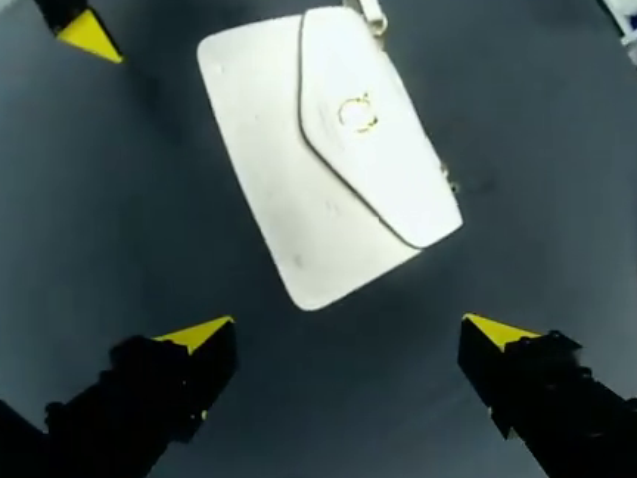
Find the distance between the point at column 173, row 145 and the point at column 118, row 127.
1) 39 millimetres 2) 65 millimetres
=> 2)
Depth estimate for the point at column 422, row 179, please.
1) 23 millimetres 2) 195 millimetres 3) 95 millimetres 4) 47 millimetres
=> 2)
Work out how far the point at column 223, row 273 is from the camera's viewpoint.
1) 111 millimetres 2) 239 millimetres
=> 2)
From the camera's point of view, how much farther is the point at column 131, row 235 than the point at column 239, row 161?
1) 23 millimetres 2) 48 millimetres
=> 2)
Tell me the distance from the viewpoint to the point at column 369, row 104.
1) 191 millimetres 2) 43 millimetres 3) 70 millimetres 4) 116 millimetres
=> 1)
